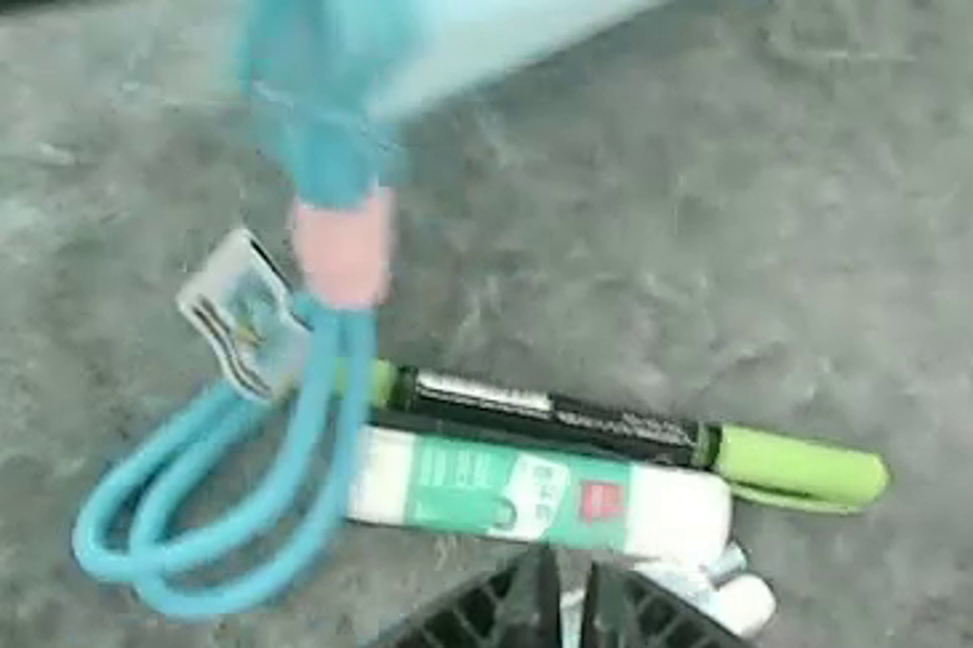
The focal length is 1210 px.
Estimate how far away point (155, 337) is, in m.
0.266
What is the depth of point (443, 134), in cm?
28.3
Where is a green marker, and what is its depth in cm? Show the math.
Position in the image: (774, 468)
Opposite edges: (374, 389), (881, 490)
Apparent size = √((881 - 374)² + (490 - 389)²) = 517 px
Real size ≈ 11.9 cm
Distance from the camera = focal length · real size / apparent size = 1210 · 11.9 / 517 = 27.9 cm
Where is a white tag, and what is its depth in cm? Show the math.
Position in the image: (235, 300)
Opposite edges: (209, 260), (291, 381)
Apparent size = √((291 - 209)² + (381 - 260)²) = 146 px
Real size ≈ 3.2 cm
Distance from the camera = focal length · real size / apparent size = 1210 · 3.2 / 146 = 26.5 cm
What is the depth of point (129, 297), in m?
0.266
